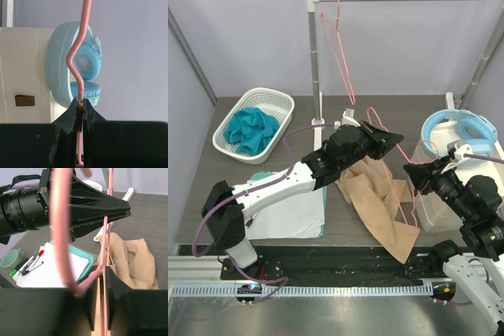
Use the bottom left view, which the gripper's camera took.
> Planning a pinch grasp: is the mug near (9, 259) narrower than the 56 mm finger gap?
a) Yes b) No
b)
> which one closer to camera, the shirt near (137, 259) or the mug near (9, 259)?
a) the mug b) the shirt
b)
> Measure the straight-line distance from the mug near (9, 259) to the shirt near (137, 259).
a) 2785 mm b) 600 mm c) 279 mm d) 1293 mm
b)
